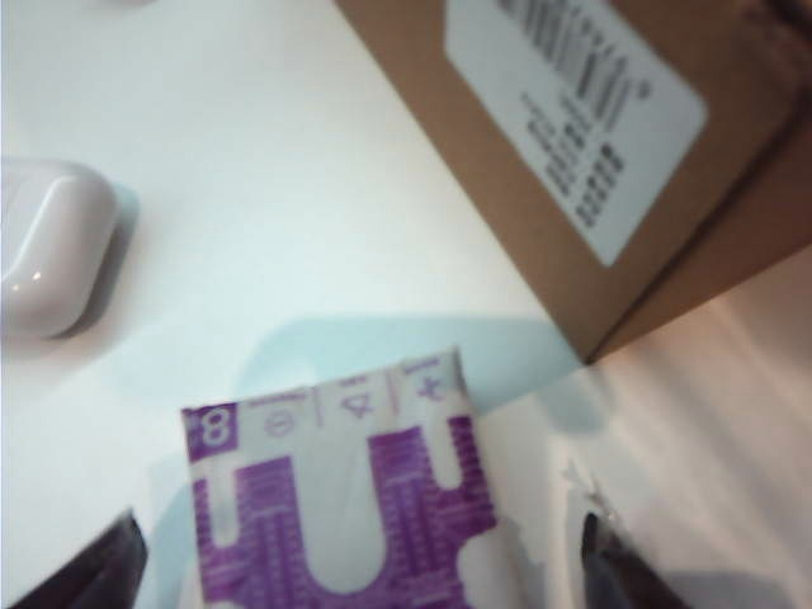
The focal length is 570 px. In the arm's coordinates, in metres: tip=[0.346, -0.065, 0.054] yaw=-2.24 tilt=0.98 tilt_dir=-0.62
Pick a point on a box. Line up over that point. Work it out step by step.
Box: pixel (720, 203)
Spot straight below the gripper: (360, 536)
Offset right in the picture ≈ 0.048 m
Offset up in the picture ≈ 0.036 m
Picture right, in the arm's axes = (cos(yaw), sin(yaw)) = (cos(-2.24), sin(-2.24)) = (-0.620, -0.784)
Picture up, in the arm's axes = (-sin(yaw), cos(yaw)) = (0.784, -0.620)
Move = offset right × picture right + offset up × picture up = 0.048 × (-0.620, -0.784) + 0.036 × (0.784, -0.620) = (-0.002, -0.060) m
Target = tip + move = (0.346, -0.065) + (-0.002, -0.060) = (0.344, -0.125) m
Distance to move = √((-0.002)² + (-0.060)²) = 0.060 m
Lined up before moving (within 0.02 m)? 0.060 ≥ 0.02, so no
